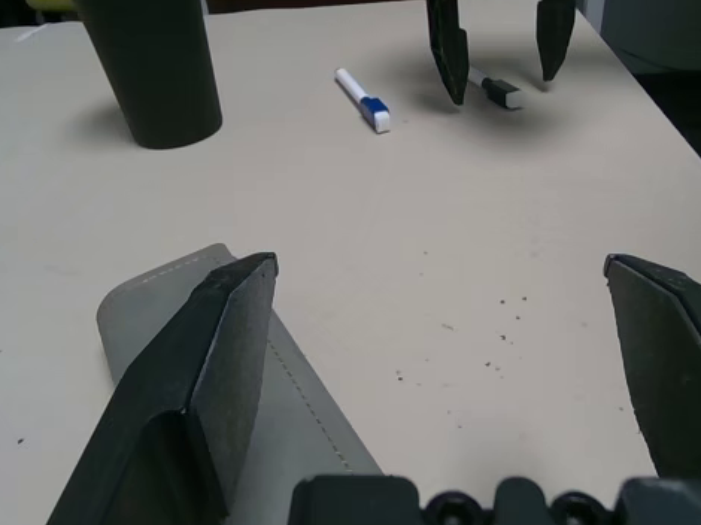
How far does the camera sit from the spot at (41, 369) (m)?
About 0.253 m.
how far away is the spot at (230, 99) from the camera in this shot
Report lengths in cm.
About 48.2 cm.
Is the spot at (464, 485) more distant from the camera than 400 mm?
Nope.
